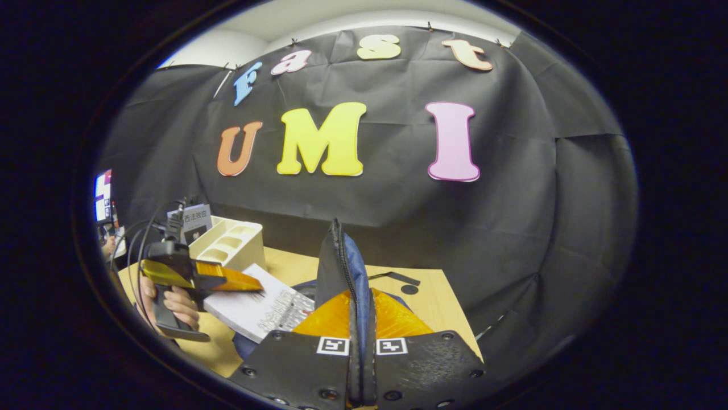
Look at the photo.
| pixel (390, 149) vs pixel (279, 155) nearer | Pixel (390, 149) |
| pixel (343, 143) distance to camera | 595 millimetres |
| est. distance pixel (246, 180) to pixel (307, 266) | 532 millimetres |
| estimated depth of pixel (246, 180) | 735 millimetres |
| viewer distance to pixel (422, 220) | 578 millimetres |
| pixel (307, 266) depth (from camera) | 644 millimetres |
